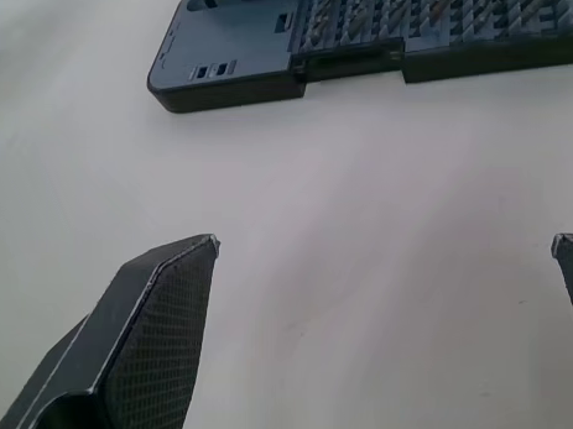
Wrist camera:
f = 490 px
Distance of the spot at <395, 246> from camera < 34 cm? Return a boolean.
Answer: true
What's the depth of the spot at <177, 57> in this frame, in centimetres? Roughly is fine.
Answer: About 25 cm from the camera.
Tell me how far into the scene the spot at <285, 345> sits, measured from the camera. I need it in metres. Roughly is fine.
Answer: I'd say 0.15 m.
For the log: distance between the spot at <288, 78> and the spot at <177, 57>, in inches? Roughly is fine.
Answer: Straight line: 3 in.
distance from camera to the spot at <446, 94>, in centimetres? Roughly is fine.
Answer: Close to 19 cm.
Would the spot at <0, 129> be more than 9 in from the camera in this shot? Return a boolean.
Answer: true
